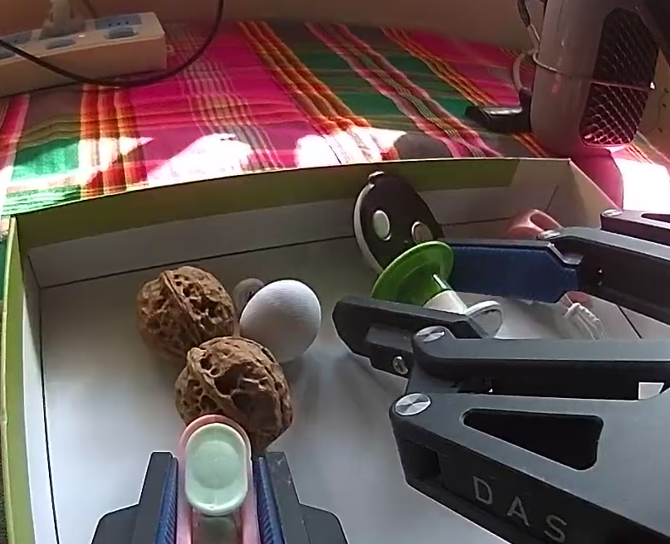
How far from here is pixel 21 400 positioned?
0.344ft

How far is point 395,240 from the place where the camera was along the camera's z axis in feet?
0.570

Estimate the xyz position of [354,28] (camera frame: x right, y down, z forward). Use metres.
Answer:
(0.029, -0.234, 0.456)

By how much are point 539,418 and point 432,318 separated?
0.053 metres

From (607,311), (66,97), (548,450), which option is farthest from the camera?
(66,97)

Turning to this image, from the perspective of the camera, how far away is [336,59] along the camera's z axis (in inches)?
14.85

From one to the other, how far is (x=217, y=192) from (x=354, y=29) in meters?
0.359

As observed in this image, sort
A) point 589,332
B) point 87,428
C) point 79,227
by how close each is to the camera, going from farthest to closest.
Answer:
point 589,332 > point 79,227 > point 87,428

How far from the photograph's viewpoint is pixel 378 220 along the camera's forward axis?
17.4 cm

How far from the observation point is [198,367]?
0.399 ft

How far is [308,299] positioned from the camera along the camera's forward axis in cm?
15.0

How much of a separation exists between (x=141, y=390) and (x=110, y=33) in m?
0.266

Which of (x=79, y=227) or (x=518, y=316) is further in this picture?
(x=518, y=316)

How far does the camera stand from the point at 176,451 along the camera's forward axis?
0.128 meters

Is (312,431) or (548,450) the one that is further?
(312,431)

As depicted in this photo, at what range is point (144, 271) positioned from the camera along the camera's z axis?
0.566 feet

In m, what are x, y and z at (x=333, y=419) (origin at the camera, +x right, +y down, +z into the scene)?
(0.000, 0.043, 0.147)

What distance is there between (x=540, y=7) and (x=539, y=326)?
24.4 cm

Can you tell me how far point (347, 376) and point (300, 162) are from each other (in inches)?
4.92

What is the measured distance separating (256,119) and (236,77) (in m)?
0.064

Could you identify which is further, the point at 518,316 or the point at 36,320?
the point at 518,316

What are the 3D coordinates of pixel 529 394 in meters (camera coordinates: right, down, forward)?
(0.041, 0.023, 0.098)

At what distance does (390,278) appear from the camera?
0.524 ft
